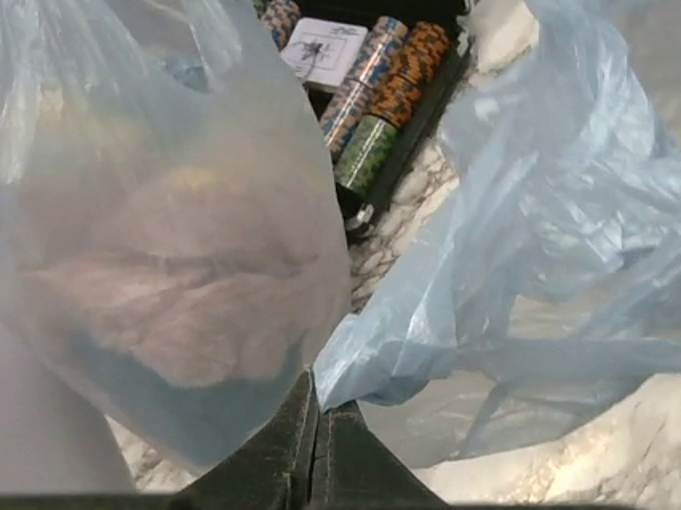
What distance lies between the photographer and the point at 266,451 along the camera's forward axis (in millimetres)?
93

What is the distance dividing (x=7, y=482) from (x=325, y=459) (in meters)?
0.537

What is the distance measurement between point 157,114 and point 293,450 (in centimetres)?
28.5

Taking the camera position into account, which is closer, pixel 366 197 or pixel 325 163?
pixel 325 163

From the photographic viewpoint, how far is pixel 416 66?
1.824 ft

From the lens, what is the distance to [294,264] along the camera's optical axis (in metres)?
0.406

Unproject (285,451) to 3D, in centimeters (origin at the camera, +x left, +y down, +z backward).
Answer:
(0.8, 3.0, -9.3)

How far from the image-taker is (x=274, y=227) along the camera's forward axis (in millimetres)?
398

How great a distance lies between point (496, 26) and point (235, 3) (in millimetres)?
285

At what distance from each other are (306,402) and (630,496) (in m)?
0.364

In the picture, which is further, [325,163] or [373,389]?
[325,163]

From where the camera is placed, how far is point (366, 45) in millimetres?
595

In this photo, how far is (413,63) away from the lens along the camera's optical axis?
55.7 centimetres

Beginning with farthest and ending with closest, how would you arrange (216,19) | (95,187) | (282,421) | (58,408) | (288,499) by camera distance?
(58,408) > (216,19) > (95,187) > (282,421) > (288,499)

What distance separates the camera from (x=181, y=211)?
1.201ft

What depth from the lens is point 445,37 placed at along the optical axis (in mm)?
559

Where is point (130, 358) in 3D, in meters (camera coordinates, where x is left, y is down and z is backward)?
(0.134, 0.066, -0.396)

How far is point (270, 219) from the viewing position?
396 millimetres

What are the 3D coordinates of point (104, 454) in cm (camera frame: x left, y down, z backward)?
(24.8, 21.0, -64.3)

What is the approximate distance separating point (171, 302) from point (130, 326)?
3.1 centimetres

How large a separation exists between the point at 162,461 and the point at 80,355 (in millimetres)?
228

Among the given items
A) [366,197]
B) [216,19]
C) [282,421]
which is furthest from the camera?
[366,197]

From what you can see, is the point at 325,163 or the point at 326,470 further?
the point at 325,163
